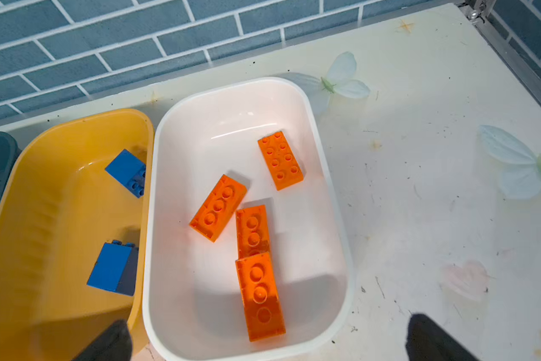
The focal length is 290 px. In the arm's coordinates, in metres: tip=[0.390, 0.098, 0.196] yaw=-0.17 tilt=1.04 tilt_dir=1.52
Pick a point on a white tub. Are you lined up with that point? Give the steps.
White tub: at (230, 112)
Spot straight below the gripper: (298, 344)
Error right in the picture ≈ -0.067 m
Error up in the picture ≈ 0.226 m
Picture right, in the arm's axes = (cos(yaw), sin(yaw)) = (cos(-0.17), sin(-0.17)) = (0.986, -0.169)
Picture up, in the arm's axes = (-sin(yaw), cos(yaw)) = (0.169, 0.986)
Move = error right · picture right + error up · picture up = -0.067 · (0.986, -0.169) + 0.226 · (0.169, 0.986) = (-0.028, 0.234) m
New position = tip + move = (0.390, 0.098) + (-0.028, 0.234) = (0.362, 0.332) m
Length of the move = √((-0.028)² + 0.234²) = 0.236 m
Lined up (within 0.02 m)? 0.236 ≥ 0.02, so no
